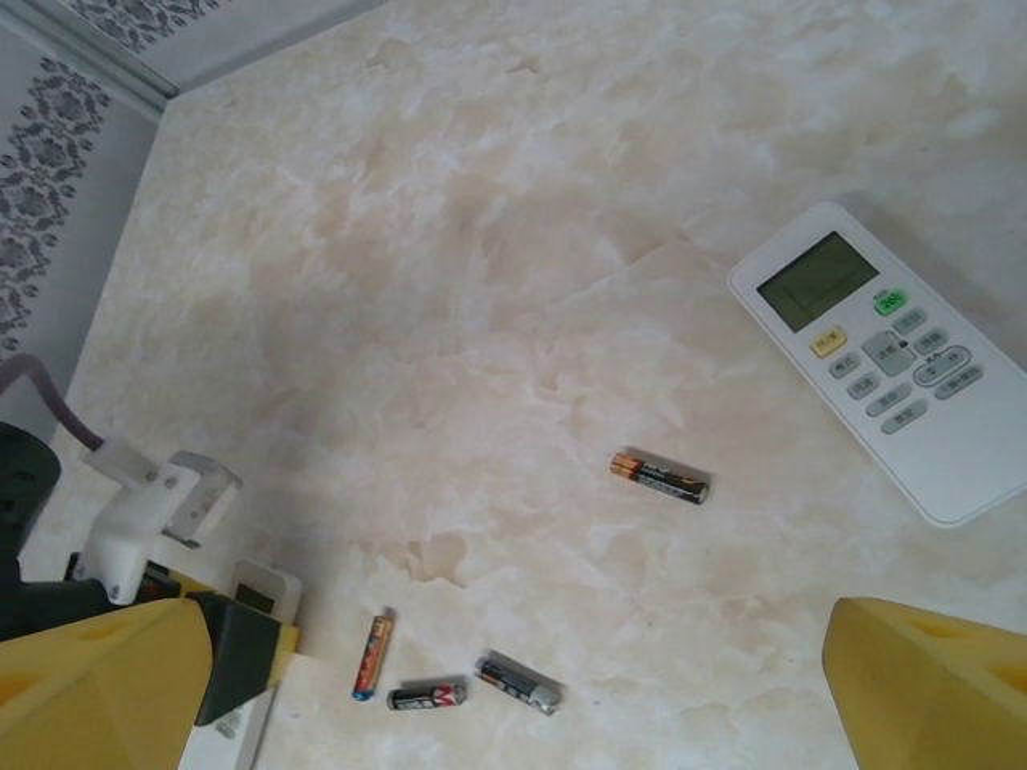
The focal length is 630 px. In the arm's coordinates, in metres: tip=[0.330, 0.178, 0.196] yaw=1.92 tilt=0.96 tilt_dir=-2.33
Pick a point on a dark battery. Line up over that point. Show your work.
Dark battery: pixel (440, 697)
Spot straight below the gripper: (779, 633)
Offset right in the picture ~ -0.157 m
Offset up in the picture ~ -0.027 m
Picture right, in the arm's axes = (cos(yaw), sin(yaw)) = (cos(1.92), sin(1.92)) = (-0.342, 0.940)
Picture up, in the arm's axes = (-sin(yaw), cos(yaw)) = (-0.940, -0.342)
Move = offset right * picture right + offset up * picture up = -0.157 * (-0.342, 0.940) + (-0.027) * (-0.940, -0.342) = (0.079, -0.138) m
Target = tip + move = (0.330, 0.178) + (0.079, -0.138) = (0.409, 0.040) m
Length of the move = sqrt(0.079**2 + (-0.138)**2) = 0.159 m
Already lined up (within 0.02 m)? 0.159 >= 0.02, so no
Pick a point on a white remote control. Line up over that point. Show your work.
White remote control: pixel (918, 384)
Spot straight below the gripper: (779, 633)
Offset right in the picture ~ 0.063 m
Offset up in the picture ~ 0.082 m
Picture right, in the arm's axes = (cos(yaw), sin(yaw)) = (cos(1.92), sin(1.92)) = (-0.342, 0.940)
Picture up, in the arm's axes = (-sin(yaw), cos(yaw)) = (-0.940, -0.342)
Move = offset right * picture right + offset up * picture up = 0.063 * (-0.342, 0.940) + 0.082 * (-0.940, -0.342) = (-0.099, 0.031) m
Target = tip + move = (0.330, 0.178) + (-0.099, 0.031) = (0.231, 0.209) m
Length of the move = sqrt((-0.099)**2 + 0.031**2) = 0.104 m
Already lined up (within 0.02 m)? 0.104 >= 0.02, so no
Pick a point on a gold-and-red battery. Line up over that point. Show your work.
Gold-and-red battery: pixel (369, 672)
Spot straight below the gripper: (779, 633)
Offset right in the picture ~ -0.204 m
Offset up in the picture ~ -0.017 m
Picture right, in the arm's axes = (cos(yaw), sin(yaw)) = (cos(1.92), sin(1.92)) = (-0.342, 0.940)
Picture up, in the arm's axes = (-sin(yaw), cos(yaw)) = (-0.940, -0.342)
Move = offset right * picture right + offset up * picture up = -0.204 * (-0.342, 0.940) + (-0.017) * (-0.940, -0.342) = (0.086, -0.186) m
Target = tip + move = (0.330, 0.178) + (0.086, -0.186) = (0.416, -0.008) m
Length of the move = sqrt(0.086**2 + (-0.186)**2) = 0.205 m
Already lined up (within 0.02 m)? 0.205 >= 0.02, so no
